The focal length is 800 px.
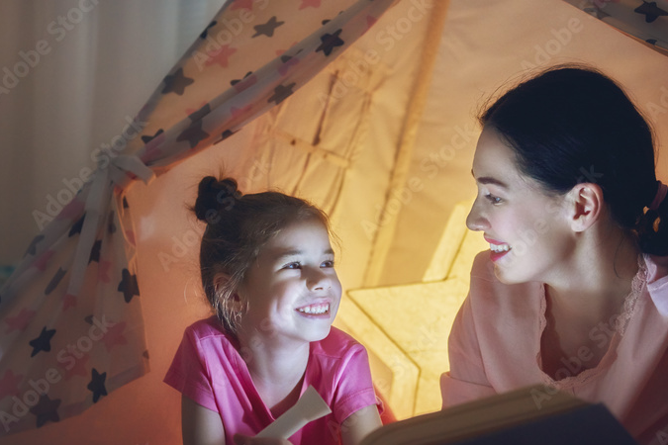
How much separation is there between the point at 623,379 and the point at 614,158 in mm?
305

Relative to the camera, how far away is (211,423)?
49.1 inches

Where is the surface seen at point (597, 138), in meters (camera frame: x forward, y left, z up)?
(1.14, -0.37, 0.12)

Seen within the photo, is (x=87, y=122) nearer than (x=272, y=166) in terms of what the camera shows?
No

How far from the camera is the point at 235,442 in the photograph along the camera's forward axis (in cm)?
108

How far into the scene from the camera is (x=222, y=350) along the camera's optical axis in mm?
1318

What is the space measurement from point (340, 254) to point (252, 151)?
0.36 meters

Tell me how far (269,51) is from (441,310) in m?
0.75

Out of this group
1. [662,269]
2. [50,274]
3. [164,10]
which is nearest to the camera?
[662,269]

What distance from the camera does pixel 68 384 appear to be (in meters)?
1.28

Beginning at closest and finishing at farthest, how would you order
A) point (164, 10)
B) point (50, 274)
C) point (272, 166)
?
point (50, 274), point (272, 166), point (164, 10)

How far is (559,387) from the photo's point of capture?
3.85ft

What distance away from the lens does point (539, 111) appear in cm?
117

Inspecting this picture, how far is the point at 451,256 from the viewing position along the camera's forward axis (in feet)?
6.24

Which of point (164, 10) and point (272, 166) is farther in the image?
point (164, 10)

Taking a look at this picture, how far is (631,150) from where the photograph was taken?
114 cm

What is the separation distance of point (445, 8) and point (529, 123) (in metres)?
0.83

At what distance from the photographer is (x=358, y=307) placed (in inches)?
71.6

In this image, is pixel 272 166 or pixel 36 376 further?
pixel 272 166

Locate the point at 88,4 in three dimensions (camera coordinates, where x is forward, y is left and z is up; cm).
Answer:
(265, 83, 73)

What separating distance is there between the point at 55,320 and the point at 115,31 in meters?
1.55

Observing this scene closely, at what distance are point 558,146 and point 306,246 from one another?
17.7 inches

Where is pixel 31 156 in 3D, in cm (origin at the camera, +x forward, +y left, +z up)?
(263, 101, 22)
